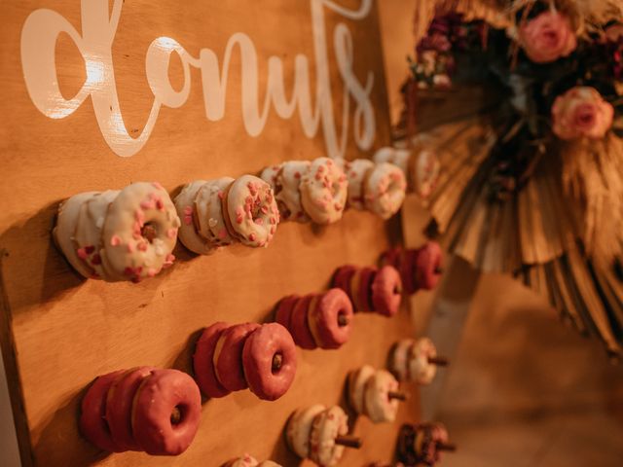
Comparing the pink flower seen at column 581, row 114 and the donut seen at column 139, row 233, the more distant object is the pink flower.
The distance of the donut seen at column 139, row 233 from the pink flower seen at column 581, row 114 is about 701 millimeters.
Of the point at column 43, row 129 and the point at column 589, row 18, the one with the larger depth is the point at column 589, row 18.
